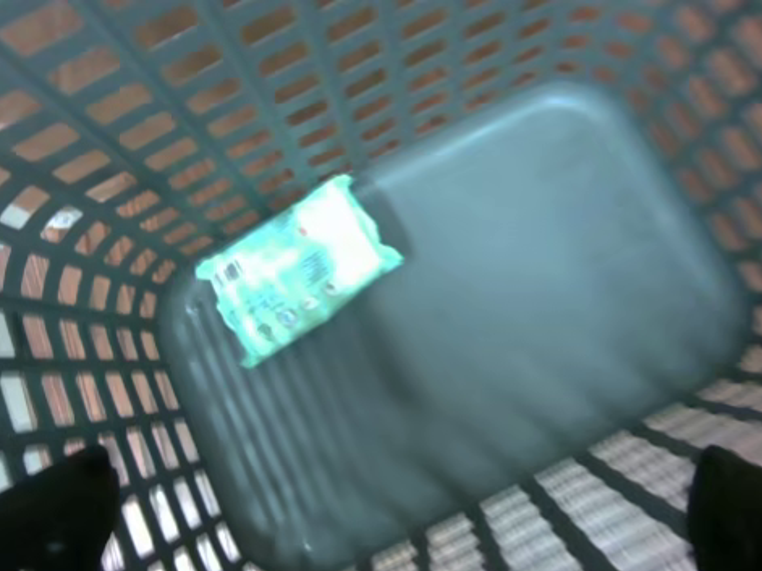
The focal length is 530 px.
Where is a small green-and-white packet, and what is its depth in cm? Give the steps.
Position in the image: (295, 269)
Edge pixels: (221, 318), (372, 221)
Span in the image = √((372 - 221)² + (318 - 221)²) = 179 px
True span ≈ 12.3 cm
Depth = focal length · true span / span in the image = 530 · 12.3 / 179 = 36.4 cm
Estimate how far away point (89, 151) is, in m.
0.244
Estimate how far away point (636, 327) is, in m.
0.341
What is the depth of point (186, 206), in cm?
31.3
